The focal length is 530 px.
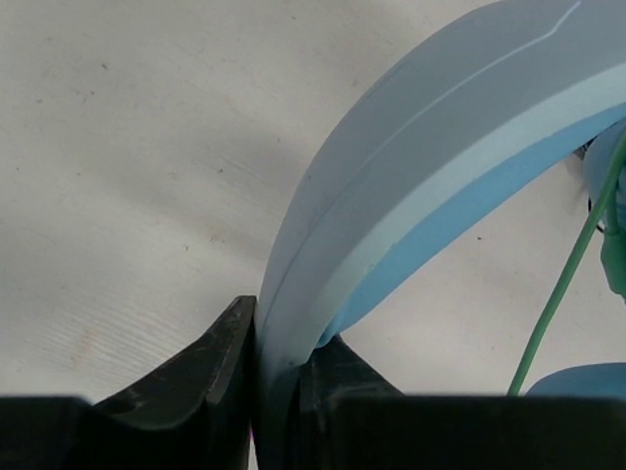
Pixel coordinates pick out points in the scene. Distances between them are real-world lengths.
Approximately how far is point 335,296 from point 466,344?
386 mm

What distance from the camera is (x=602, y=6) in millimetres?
92

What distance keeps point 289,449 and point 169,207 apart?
10.24 inches

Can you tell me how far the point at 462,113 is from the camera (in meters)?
0.088

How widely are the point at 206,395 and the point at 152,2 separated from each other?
0.313m

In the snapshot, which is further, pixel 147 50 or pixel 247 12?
pixel 247 12

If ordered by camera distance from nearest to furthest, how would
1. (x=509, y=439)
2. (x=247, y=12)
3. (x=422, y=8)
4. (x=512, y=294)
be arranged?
(x=509, y=439), (x=247, y=12), (x=422, y=8), (x=512, y=294)

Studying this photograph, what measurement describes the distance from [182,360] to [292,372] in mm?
20

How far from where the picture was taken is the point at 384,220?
0.286 ft

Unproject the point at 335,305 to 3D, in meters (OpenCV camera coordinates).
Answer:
(0.004, 0.013, 0.093)

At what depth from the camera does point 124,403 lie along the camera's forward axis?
0.243ft

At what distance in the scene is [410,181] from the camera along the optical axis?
0.285 ft

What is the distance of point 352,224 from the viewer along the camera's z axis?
0.299ft

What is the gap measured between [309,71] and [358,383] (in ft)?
1.046

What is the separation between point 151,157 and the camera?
0.335 meters

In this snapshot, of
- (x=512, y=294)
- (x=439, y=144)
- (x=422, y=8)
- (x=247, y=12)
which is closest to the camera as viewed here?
(x=439, y=144)

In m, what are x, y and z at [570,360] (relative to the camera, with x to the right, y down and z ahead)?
(0.243, 0.119, 0.498)

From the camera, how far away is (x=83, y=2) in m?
0.313

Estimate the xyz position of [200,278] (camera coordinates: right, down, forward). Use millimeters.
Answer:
(-76, 30, 355)

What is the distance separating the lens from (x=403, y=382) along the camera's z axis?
1.400 ft

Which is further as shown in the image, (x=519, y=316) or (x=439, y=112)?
(x=519, y=316)

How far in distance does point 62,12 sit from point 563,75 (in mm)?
312

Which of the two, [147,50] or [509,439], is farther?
[147,50]
